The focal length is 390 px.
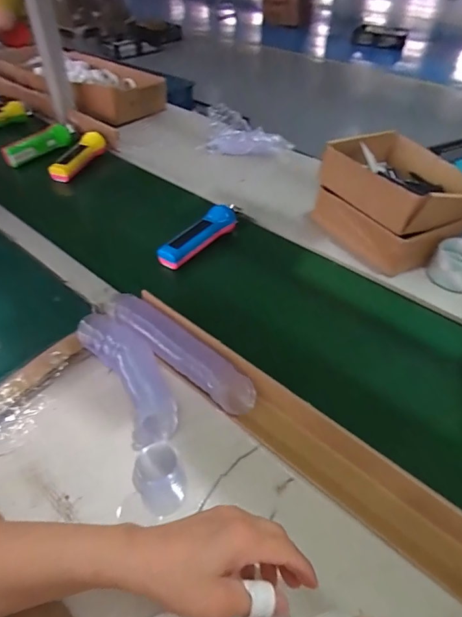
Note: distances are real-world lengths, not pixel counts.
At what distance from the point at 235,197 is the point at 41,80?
75.5 centimetres

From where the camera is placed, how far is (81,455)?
43.5cm

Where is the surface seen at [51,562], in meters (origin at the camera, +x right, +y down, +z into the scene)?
(-0.124, 0.175, 0.265)

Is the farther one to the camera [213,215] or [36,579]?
[213,215]

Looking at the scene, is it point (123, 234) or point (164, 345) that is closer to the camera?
point (164, 345)

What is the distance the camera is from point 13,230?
719 millimetres

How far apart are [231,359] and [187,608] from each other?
10.53 inches

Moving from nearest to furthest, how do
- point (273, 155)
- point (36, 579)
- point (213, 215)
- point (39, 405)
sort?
point (36, 579), point (39, 405), point (213, 215), point (273, 155)

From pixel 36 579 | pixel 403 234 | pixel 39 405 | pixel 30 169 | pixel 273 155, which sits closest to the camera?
pixel 36 579

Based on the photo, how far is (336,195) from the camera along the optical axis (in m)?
0.73

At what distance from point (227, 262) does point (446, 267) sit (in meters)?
0.38

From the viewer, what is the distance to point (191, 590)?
0.26m

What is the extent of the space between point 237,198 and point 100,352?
0.56 m

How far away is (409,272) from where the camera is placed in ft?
2.22

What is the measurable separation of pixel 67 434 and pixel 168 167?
0.72 meters

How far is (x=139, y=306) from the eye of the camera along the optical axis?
533 mm

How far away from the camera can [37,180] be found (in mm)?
907

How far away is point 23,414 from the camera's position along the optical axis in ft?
1.51

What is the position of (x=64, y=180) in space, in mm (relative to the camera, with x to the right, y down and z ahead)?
(-375, -288, 881)

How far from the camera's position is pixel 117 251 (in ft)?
3.28

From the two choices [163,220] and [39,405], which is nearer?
[39,405]

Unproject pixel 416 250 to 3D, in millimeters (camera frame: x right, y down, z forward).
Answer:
(304, -96, 656)

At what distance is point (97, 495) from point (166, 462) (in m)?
0.08
